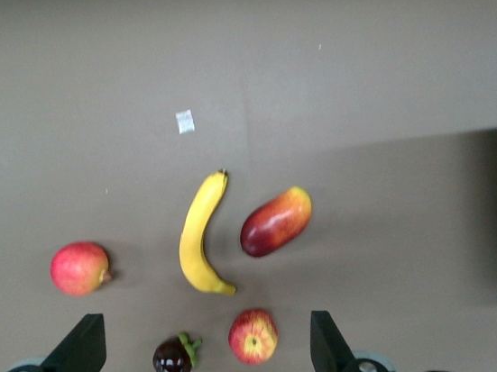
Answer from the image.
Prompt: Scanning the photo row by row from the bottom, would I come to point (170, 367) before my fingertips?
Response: yes

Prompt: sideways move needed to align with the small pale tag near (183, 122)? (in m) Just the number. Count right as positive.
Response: -0.064

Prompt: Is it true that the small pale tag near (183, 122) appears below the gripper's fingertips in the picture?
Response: no

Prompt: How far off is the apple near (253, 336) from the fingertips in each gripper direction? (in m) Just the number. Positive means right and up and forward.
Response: (0.041, -0.173, 0.311)

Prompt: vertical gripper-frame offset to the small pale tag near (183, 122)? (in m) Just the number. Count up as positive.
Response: 0.130

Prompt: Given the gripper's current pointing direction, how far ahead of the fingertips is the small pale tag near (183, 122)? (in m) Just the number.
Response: 0.378

